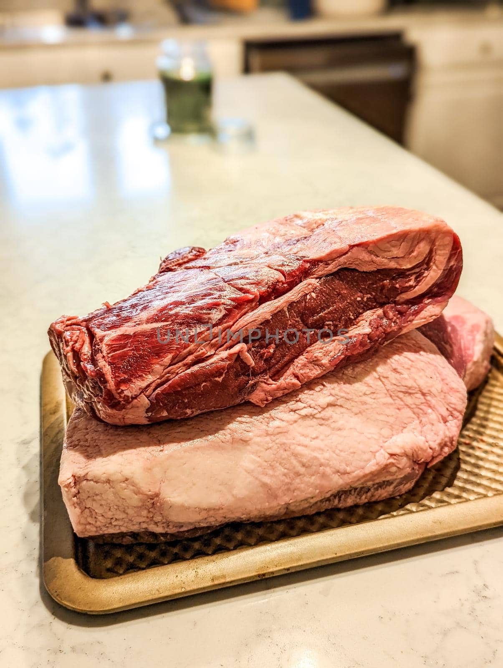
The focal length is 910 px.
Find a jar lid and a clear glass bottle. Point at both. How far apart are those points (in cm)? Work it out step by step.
Jar lid: at (233, 133), depth ≈ 153.5 cm
Clear glass bottle: at (186, 85), depth ≈ 146.6 cm
Difference across the image ≈ 9.8 cm
Depth difference = 153.5 - 146.6 = 6.9 cm
Total distance = sqrt(difference across the image^2 + depth difference^2) = sqrt(9.8^2 + 6.9^2) = 12.0 cm
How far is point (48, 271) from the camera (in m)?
1.19
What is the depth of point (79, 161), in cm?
143.1
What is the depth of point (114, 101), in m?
1.65
